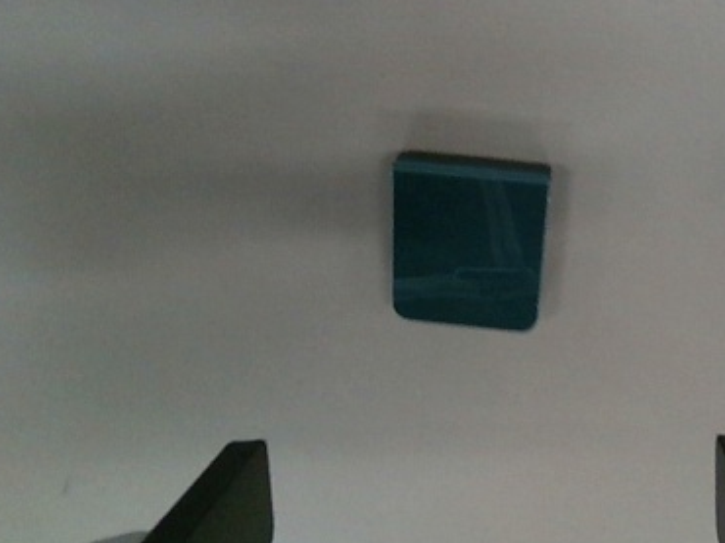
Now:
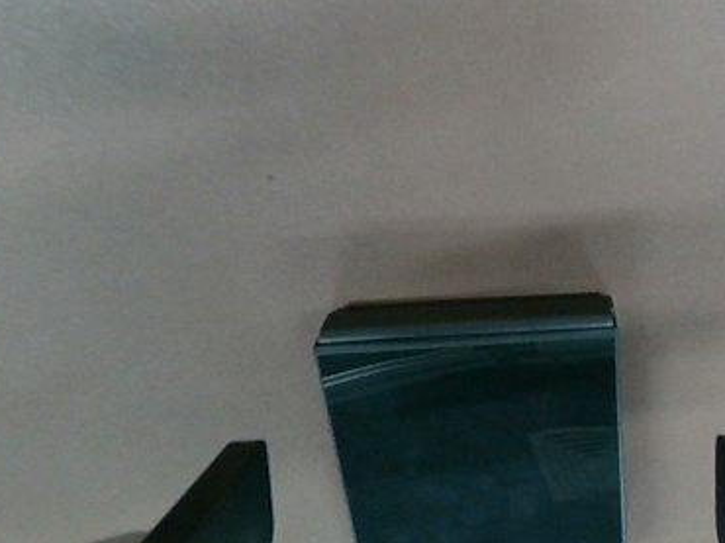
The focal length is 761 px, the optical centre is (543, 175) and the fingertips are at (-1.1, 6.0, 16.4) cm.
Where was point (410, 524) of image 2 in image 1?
[423, 274]
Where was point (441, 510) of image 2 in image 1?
[440, 268]
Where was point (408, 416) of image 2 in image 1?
[434, 212]
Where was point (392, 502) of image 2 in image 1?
[417, 256]
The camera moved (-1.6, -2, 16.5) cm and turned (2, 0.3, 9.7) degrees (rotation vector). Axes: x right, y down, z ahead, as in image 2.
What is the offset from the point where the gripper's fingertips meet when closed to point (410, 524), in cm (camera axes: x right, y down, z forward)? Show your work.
Same point in image 1: (423, 274)
Lens distortion: small
With the camera's turn undone = (423, 274) rotated by (-2, -0.3, -9.7) degrees = (439, 320)
Parallax in y = 320 - 524 = -204 px
Pixels from centre = 320 - 175 = 145 px
Depth = (focal length * move down - pixels from centre * move ahead) / parallax = (761 * (-2) - 145 * 16.5) / (-204) = (-1522 - 2392.5) / (-204) = -3914.5 / (-204) = 19.2 cm
Right of the camera = (x - centre x) * depth / focal length = (410 - 543) * 19.2 / 761 = -3.4 cm
Down from the camera = (y - centre y) * depth / focal length = (524 - 175) * 19.2 / 761 = 8.8 cm
From the fingertips = (right, down, depth) - fingertips = (-3.4, 8.8, 19.2) - (-1.1, 6.0, 16.4) = (-2.3, 2.8, 2.8) cm
Is that point where the fingertips would close? no
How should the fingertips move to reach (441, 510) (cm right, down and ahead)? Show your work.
Same point in image 1: (440, 268)
Lens distortion: small
With the camera's turn undone = (440, 268) rotated by (-2, -0.3, -9.7) degrees = (455, 312)
Parallax in y = 312 - 510 = -198 px
Pixels from centre = 312 - 175 = 137 px
Depth = (focal length * move down - pixels from centre * move ahead) / parallax = (761 * (-2) - 137 * 16.5) / (-198) = (-1522 - 2260.5) / (-198) = -3782.5 / (-198) = 19.1 cm
Right of the camera = (x - centre x) * depth / focal length = (441 - 543) * 19.1 / 761 = -2.6 cm
Down from the camera = (y - centre y) * depth / focal length = (510 - 175) * 19.1 / 761 = 8.4 cm
From the fingertips = (right, down, depth) - fingertips = (-2.6, 8.4, 19.1) - (-1.1, 6.0, 16.4) = (-1.5, 2.4, 2.7) cm
Is that point where the fingertips would close? no
